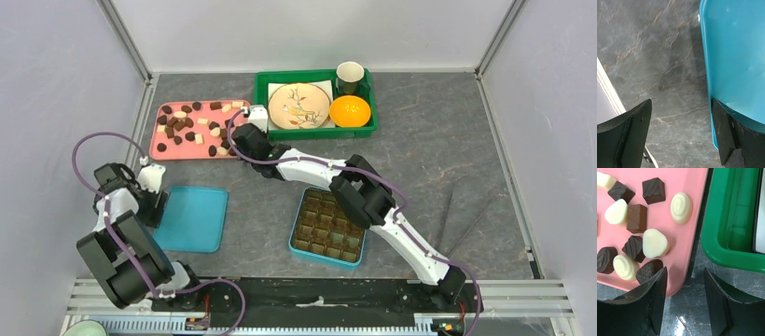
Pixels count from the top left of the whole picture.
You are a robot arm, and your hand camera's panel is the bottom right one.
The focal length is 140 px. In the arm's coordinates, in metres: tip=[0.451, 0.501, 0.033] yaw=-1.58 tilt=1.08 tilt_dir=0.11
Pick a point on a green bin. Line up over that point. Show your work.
Green bin: at (730, 213)
Where the gripper would land: (685, 271)
Offset right in the image ≈ 0.051 m
Offset up in the image ≈ 0.063 m
Image right, in the arm's axes = (cos(yaw), sin(yaw)) = (cos(-1.58), sin(-1.58)) = (-0.009, -1.000)
Image up, in the arm's axes = (-sin(yaw), cos(yaw)) = (1.000, -0.009)
Move = offset right × image right + offset up × image up = 0.051 × (-0.009, -1.000) + 0.063 × (1.000, -0.009) = (0.063, -0.052) m
Goal = tip + move = (0.451, 0.501) + (0.063, -0.052) = (0.514, 0.449) m
Distance to move = √(0.063² + (-0.052)²) = 0.082 m
Lined up before the move (within 0.02 m)? 0.082 ≥ 0.02, so no
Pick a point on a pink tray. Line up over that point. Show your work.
Pink tray: at (691, 186)
Where the gripper would land: (685, 271)
Offset right in the image ≈ 0.008 m
Offset up in the image ≈ 0.107 m
Image right, in the arm's axes = (cos(yaw), sin(yaw)) = (cos(-1.58), sin(-1.58)) = (-0.009, -1.000)
Image up, in the arm's axes = (-sin(yaw), cos(yaw)) = (1.000, -0.009)
Move = offset right × image right + offset up × image up = 0.008 × (-0.009, -1.000) + 0.107 × (1.000, -0.009) = (0.107, -0.009) m
Goal = tip + move = (0.451, 0.501) + (0.107, -0.009) = (0.558, 0.492) m
Distance to move = √(0.107² + (-0.009)²) = 0.107 m
Lined up before the move (within 0.02 m)? 0.107 ≥ 0.02, so no
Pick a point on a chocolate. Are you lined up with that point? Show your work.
Chocolate: at (655, 243)
Where the gripper would land: (685, 271)
Offset right in the image ≈ -0.031 m
Offset up in the image ≈ 0.032 m
Image right, in the arm's axes = (cos(yaw), sin(yaw)) = (cos(-1.58), sin(-1.58)) = (-0.009, -1.000)
Image up, in the arm's axes = (-sin(yaw), cos(yaw)) = (1.000, -0.009)
Move = offset right × image right + offset up × image up = -0.031 × (-0.009, -1.000) + 0.032 × (1.000, -0.009) = (0.032, 0.031) m
Goal = tip + move = (0.451, 0.501) + (0.032, 0.031) = (0.483, 0.532) m
Distance to move = √(0.032² + 0.031²) = 0.045 m
Lined up (within 0.02 m)? 0.045 ≥ 0.02, so no
